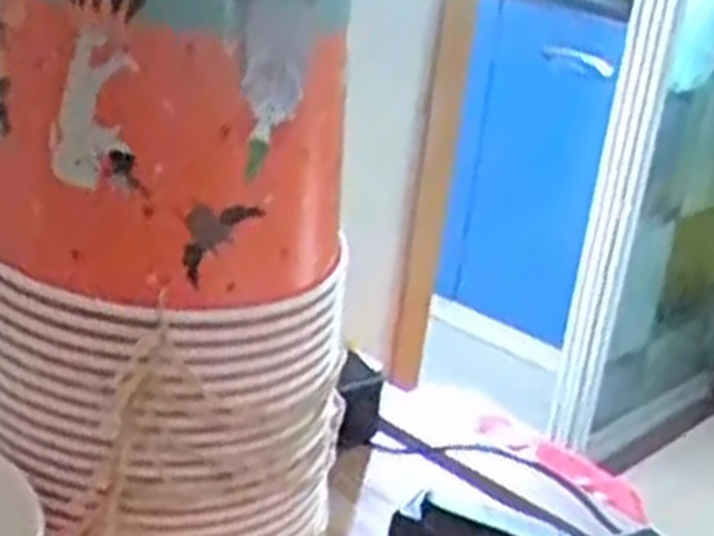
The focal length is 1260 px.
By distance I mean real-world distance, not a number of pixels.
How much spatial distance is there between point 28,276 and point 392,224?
1.186 m

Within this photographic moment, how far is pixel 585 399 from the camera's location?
2.647 metres

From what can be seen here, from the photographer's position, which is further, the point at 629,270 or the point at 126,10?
the point at 629,270

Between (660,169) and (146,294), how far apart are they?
197.3 centimetres

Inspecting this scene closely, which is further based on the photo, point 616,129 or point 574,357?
point 574,357

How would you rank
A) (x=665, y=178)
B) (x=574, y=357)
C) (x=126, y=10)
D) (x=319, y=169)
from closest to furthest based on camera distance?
(x=126, y=10), (x=319, y=169), (x=665, y=178), (x=574, y=357)

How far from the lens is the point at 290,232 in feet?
1.674

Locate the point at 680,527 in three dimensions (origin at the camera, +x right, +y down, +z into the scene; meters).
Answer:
(0.722, 0.577, 2.760)

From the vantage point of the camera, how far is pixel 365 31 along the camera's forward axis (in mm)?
1535

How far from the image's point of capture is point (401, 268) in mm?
1709

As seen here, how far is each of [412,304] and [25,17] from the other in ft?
4.224

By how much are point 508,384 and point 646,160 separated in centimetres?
66.3

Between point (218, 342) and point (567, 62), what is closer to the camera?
point (218, 342)

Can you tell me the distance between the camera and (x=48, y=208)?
48.7 cm

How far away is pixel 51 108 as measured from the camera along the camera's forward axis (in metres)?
0.476

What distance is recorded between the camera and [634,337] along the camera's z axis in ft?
8.365

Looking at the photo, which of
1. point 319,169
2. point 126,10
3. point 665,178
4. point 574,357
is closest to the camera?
point 126,10

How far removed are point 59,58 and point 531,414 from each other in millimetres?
2372

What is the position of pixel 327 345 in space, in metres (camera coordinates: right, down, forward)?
(-0.013, 0.035, 0.561)

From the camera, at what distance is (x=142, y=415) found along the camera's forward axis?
49.4 centimetres

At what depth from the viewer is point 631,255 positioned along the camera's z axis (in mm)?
2444

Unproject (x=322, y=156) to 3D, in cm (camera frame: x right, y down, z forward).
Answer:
(-1.4, -4.6, 52.9)

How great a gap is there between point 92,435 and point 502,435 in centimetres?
75.2
